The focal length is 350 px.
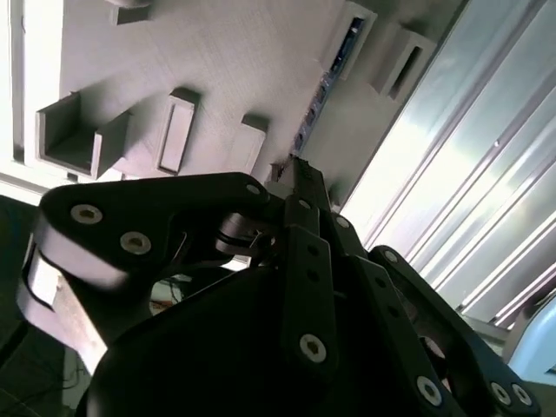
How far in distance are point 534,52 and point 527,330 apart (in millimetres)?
217

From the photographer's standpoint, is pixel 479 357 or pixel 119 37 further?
pixel 119 37

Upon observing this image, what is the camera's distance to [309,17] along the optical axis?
0.19 metres

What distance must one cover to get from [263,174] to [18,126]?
17.9 cm

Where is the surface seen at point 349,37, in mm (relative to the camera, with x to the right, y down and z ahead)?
(38, -87, 178)

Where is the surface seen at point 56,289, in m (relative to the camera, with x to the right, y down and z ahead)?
(-0.050, 0.019, 0.077)

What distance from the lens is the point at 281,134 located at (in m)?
0.23

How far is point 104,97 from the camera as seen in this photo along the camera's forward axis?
0.22 meters

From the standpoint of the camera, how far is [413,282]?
0.11 meters

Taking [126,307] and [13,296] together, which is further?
[13,296]

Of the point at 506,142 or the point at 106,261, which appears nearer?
the point at 106,261

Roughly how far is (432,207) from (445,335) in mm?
185

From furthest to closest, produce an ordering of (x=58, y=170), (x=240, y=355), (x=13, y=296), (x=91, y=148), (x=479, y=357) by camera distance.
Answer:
(x=13, y=296) > (x=58, y=170) > (x=91, y=148) > (x=479, y=357) > (x=240, y=355)

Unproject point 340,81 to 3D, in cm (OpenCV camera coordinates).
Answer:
(4.0, -7.7, 21.2)

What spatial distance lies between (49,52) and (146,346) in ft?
0.76

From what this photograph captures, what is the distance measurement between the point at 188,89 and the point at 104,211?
0.16 m

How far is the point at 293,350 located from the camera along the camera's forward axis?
0.208 feet

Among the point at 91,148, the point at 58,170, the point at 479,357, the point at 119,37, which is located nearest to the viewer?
the point at 479,357

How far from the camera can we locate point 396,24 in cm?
19.5

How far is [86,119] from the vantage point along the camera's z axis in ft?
0.76

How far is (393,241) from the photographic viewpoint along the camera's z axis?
0.933ft

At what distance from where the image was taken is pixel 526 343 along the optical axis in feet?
0.93

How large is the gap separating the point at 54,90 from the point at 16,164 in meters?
0.07
